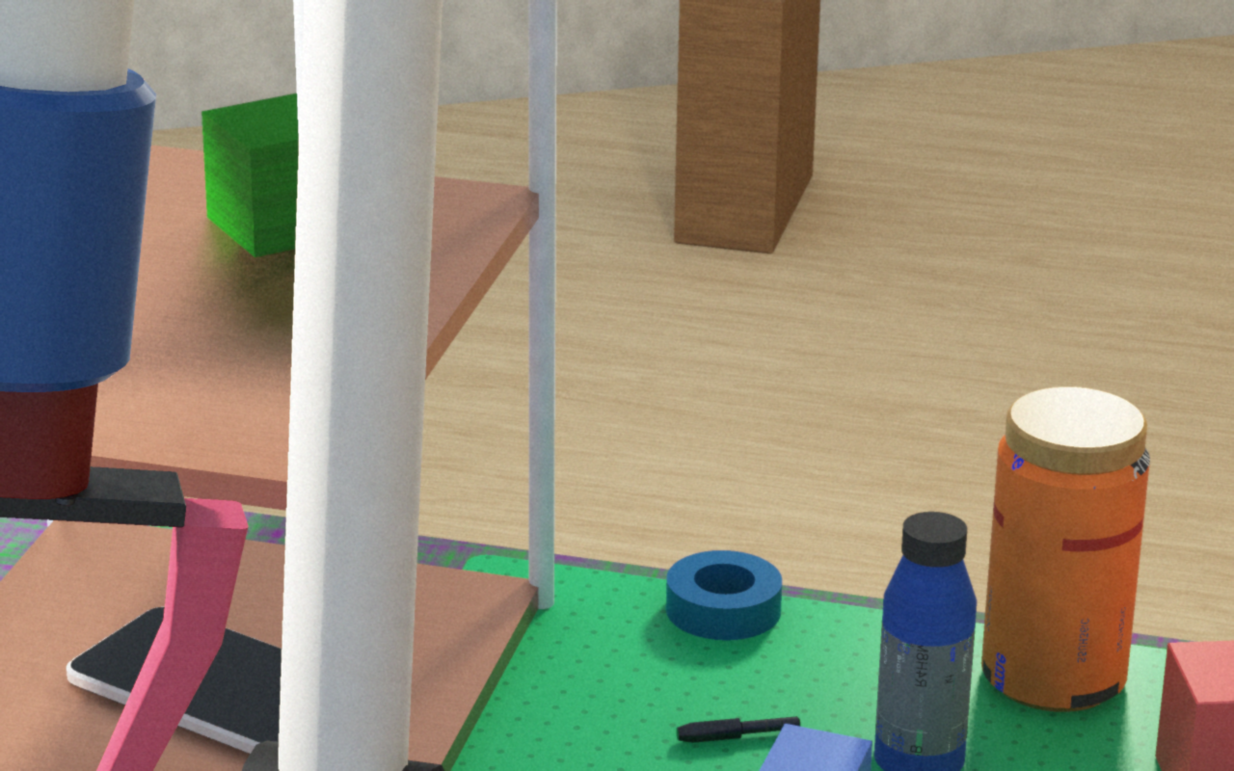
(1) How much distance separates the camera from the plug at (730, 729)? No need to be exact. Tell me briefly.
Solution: Around 5 feet.
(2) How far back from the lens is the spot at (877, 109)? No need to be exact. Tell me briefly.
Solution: It's about 16 feet away.
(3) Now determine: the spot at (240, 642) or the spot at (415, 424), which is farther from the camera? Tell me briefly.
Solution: The spot at (240, 642) is further.
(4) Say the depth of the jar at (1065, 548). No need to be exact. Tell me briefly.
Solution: Roughly 5 feet from the viewpoint.
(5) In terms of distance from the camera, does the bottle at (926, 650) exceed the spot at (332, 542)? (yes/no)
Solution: Yes
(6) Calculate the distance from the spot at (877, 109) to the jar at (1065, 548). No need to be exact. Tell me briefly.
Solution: It's about 11 feet.
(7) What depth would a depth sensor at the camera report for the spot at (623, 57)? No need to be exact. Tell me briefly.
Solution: 16 feet or so.
